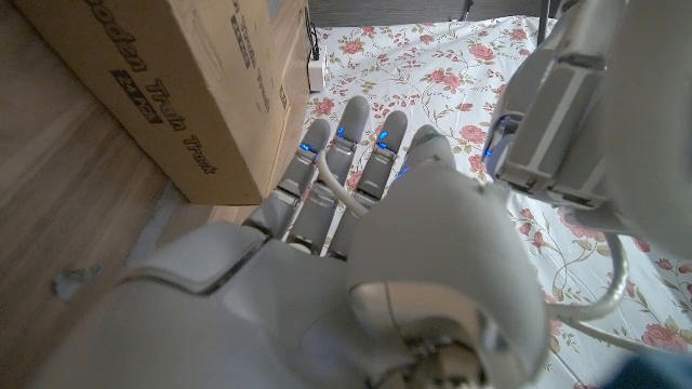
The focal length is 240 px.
The spot at (214, 79) appears at a camera distance of 5.6 inches.
The 3D distance between the spot at (582, 77) and the spot at (214, 79) comes to 6.8 inches.
The spot at (87, 31) is at a depth of 4.4 inches.
Measured point to point, the spot at (329, 102) and the spot at (87, 31) are 25.5 inches apart.
Relative to the camera, the spot at (200, 137) sits at a depth of 6.4 inches.
The z-distance from the camera to the spot at (118, 152) is 6.0 inches.
The distance from the camera to the spot at (329, 102) is 28.5 inches.
